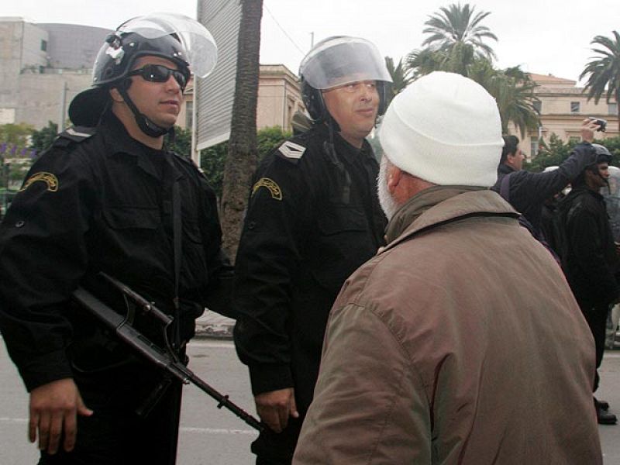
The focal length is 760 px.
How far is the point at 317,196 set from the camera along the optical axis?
2500 millimetres

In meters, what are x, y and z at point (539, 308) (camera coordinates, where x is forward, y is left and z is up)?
(1.43, -0.43, -0.14)

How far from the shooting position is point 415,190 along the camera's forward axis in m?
1.57

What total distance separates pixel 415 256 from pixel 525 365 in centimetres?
27

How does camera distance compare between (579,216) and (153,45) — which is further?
(579,216)

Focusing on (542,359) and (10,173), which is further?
(10,173)

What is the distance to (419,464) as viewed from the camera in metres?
1.24

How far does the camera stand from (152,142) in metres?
2.58

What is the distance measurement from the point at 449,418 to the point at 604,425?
14.2 ft

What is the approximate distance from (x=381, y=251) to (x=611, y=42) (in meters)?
52.1

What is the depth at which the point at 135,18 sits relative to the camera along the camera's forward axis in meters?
2.74

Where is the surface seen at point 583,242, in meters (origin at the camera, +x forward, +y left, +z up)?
(4.91, -1.77, -0.06)

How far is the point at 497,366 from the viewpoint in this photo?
131 cm

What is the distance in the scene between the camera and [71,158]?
89.7 inches

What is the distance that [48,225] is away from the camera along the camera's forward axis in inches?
84.3

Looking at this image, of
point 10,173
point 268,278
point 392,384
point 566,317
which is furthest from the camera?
point 10,173

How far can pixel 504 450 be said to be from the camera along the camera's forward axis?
1307 mm

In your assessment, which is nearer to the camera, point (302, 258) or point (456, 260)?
point (456, 260)

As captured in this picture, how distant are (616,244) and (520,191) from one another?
1137 mm

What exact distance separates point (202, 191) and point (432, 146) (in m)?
1.39

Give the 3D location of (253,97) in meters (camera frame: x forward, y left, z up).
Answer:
(10.82, 0.80, 1.93)

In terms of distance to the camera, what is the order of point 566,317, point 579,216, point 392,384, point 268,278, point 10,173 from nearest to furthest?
1. point 392,384
2. point 566,317
3. point 268,278
4. point 579,216
5. point 10,173

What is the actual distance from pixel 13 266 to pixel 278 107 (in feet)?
138
